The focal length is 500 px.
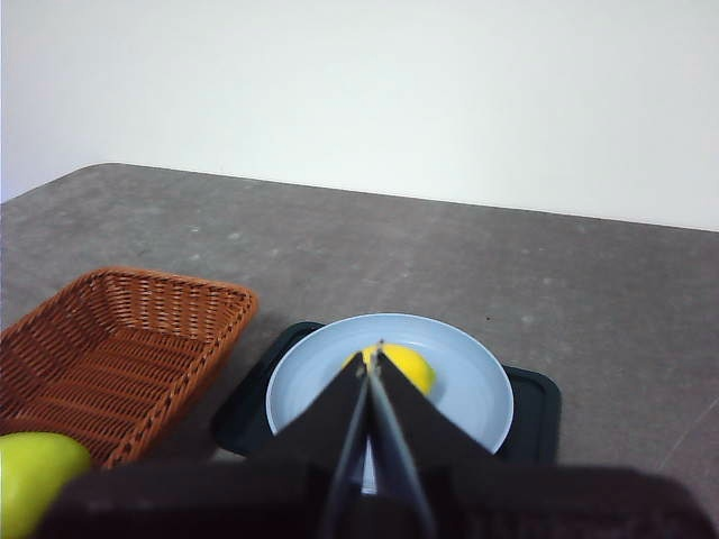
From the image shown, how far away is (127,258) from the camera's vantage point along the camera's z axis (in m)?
0.660

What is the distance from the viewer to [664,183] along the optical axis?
0.683m

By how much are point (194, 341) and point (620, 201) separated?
23.24 inches

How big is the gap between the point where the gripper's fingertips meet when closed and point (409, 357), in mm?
285

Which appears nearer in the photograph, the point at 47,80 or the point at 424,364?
the point at 424,364

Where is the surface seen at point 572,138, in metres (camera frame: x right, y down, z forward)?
(0.278, -0.176, 0.693)

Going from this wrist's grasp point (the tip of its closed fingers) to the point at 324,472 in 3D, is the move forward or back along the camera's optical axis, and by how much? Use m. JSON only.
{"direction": "back", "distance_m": 0.051}

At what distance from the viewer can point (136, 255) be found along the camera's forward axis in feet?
2.192

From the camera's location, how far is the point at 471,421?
406 mm

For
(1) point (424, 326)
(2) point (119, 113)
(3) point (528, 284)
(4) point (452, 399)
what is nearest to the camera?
(4) point (452, 399)

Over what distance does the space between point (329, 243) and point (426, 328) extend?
0.252 metres

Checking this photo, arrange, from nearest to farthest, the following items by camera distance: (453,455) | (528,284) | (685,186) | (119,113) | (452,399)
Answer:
(453,455) → (452,399) → (528,284) → (685,186) → (119,113)

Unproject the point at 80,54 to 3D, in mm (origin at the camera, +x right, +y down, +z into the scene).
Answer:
(-500, -371, 882)

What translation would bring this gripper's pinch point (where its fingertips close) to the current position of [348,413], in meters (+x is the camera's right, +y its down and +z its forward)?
(-0.005, -0.002, -0.028)

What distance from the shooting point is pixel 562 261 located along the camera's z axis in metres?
0.633

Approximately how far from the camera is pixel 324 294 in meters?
0.582

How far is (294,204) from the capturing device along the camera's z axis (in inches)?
31.40

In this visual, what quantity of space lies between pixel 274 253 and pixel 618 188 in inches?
18.93

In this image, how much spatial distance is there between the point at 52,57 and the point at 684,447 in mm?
1084

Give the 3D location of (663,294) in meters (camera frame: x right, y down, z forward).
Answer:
(0.327, 0.030, 0.565)

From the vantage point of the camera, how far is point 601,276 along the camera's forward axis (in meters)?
0.601

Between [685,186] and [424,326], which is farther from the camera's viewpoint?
[685,186]

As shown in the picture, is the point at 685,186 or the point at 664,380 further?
the point at 685,186

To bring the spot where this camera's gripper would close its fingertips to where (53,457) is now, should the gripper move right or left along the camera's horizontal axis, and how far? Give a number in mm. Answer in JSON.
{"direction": "left", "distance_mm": 196}

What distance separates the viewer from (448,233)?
0.703 m

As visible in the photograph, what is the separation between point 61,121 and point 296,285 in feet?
2.263

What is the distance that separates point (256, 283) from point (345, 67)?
1.175ft
